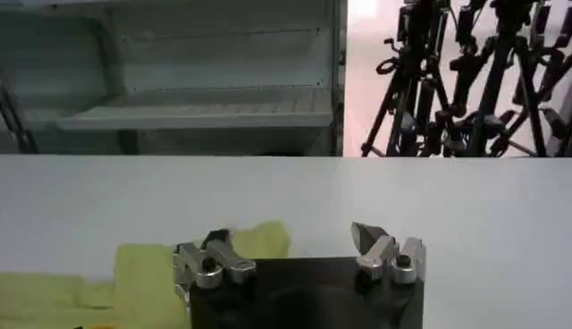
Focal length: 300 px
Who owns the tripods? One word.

Unknown

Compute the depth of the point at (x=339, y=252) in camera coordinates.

It's roughly 25.0 centimeters from the lens.

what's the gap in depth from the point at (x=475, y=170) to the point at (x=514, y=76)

My estimate is 68.0 centimeters.

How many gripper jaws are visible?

There are two gripper jaws visible.

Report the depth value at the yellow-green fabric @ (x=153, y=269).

It's 24.1 centimeters away.

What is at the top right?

A group of black tripods

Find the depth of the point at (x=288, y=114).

I'd estimate 86.7 centimeters.

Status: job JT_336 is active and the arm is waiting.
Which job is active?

The active job is JT_336.

